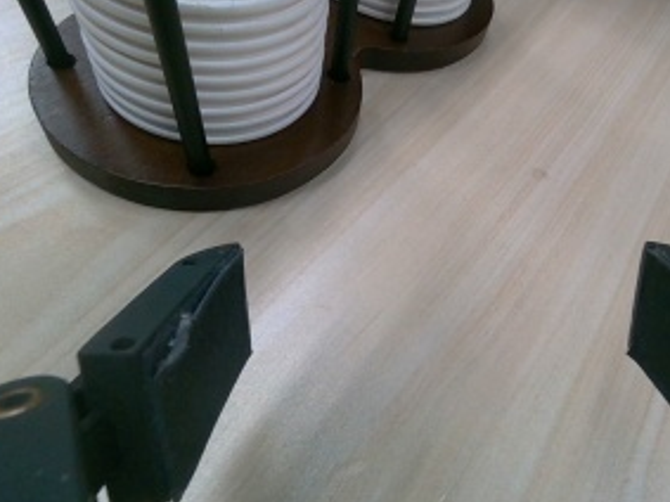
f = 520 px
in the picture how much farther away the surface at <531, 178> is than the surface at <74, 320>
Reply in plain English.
It's 4.7 centimetres farther away.
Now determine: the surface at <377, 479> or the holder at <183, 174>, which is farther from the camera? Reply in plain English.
The holder at <183, 174> is more distant.
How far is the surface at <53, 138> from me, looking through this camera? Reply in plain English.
Close to 16.1 centimetres.
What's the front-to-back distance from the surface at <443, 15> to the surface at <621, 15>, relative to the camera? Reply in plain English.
5.6 centimetres more distance.
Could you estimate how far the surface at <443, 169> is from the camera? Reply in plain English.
The camera is 18.4 centimetres from the surface at <443, 169>.
